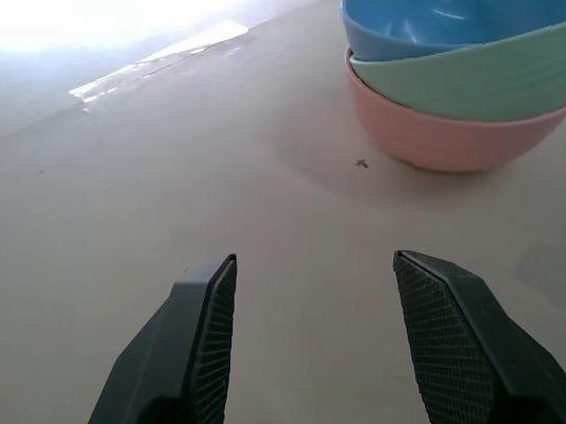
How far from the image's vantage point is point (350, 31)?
0.218 meters

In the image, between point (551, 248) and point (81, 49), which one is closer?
point (551, 248)

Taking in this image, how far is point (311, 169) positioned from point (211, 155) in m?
0.067

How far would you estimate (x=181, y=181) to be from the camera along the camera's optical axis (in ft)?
0.854

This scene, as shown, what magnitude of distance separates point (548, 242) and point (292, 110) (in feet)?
0.606

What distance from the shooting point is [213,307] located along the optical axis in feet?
0.241

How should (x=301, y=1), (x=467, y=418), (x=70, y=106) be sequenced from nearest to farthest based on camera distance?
(x=467, y=418) < (x=70, y=106) < (x=301, y=1)

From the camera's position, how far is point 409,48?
0.191 meters

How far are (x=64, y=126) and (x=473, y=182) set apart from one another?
0.286m

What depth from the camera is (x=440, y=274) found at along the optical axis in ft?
0.258

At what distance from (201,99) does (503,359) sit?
30.5 centimetres

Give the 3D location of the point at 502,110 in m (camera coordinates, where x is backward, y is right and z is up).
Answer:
(-0.191, 0.100, 0.046)

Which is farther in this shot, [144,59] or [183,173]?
[144,59]

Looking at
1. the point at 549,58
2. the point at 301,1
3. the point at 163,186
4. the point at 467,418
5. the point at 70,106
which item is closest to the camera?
the point at 467,418

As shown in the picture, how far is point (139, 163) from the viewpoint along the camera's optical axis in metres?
0.276

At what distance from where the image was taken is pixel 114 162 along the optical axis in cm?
27.8

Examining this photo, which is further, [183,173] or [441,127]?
[183,173]

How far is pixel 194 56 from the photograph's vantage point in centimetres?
38.0

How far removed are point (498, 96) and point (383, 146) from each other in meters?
0.070

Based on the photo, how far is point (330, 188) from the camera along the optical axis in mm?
249

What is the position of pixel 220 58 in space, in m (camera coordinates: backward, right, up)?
(-0.374, -0.055, 0.135)

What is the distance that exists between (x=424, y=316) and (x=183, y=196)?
191 millimetres

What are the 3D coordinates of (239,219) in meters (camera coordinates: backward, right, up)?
(-0.235, -0.024, -0.005)
